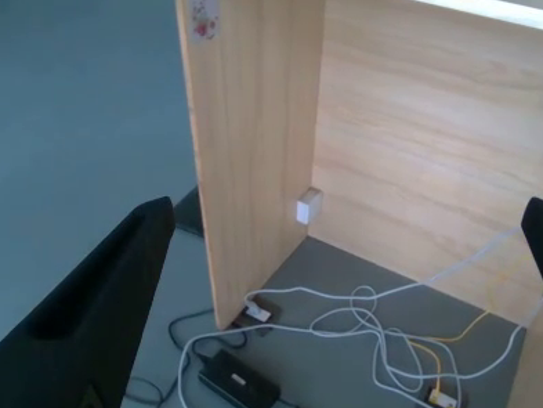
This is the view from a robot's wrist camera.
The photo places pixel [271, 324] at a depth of 128 cm.
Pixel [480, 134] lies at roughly 104 cm from the camera.
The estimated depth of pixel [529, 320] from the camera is 120 cm.
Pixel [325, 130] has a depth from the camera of 126 cm.
